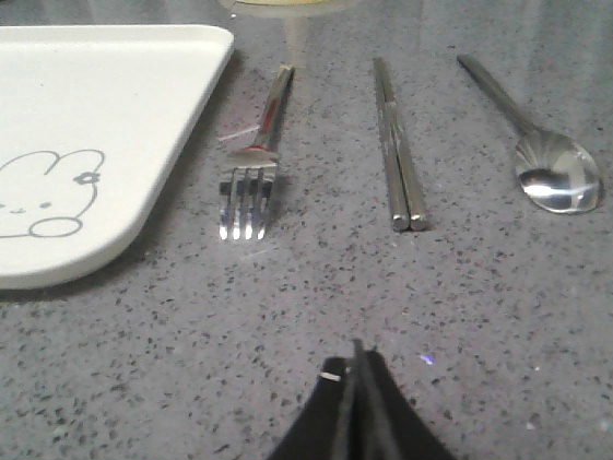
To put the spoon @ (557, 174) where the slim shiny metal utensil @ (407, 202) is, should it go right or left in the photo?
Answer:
Left.
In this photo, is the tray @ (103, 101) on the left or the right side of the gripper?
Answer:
Left.
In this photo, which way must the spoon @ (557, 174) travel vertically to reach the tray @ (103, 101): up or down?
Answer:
Up.
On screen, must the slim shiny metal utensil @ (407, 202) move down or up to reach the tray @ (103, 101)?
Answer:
Up.
